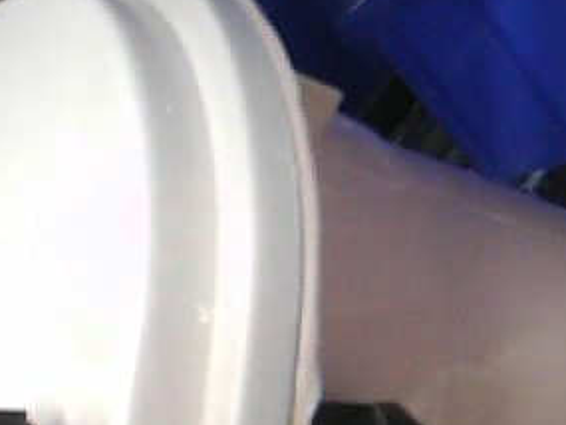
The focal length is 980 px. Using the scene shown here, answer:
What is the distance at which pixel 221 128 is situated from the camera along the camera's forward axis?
0.387 feet

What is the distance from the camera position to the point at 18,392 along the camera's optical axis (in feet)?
0.41

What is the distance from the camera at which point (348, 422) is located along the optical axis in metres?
0.11

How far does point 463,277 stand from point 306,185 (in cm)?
5.4

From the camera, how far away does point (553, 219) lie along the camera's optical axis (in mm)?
189

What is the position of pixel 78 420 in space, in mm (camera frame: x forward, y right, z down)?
(112, -23, 24)

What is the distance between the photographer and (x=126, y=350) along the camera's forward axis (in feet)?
0.36

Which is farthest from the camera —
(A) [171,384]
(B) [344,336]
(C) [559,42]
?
(C) [559,42]

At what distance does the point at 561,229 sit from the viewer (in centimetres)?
18.7

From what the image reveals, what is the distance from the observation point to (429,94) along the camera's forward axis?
75.1cm

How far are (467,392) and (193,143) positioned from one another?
0.06 metres

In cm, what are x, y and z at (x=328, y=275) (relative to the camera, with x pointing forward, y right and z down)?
(14.1, 0.6, 0.9)

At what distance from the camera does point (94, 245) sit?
0.12 metres

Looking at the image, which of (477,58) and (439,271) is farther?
(477,58)

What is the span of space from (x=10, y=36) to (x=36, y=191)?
0.03 meters

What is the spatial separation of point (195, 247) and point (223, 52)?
0.084 feet

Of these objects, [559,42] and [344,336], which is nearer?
[344,336]

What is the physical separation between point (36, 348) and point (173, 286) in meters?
0.02

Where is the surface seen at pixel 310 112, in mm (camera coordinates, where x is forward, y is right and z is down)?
(126, 3, -13)

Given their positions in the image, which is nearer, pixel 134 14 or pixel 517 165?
pixel 134 14

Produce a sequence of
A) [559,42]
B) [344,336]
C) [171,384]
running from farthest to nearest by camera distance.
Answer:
[559,42] > [344,336] > [171,384]

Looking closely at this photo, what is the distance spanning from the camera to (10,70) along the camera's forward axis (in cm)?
15.0
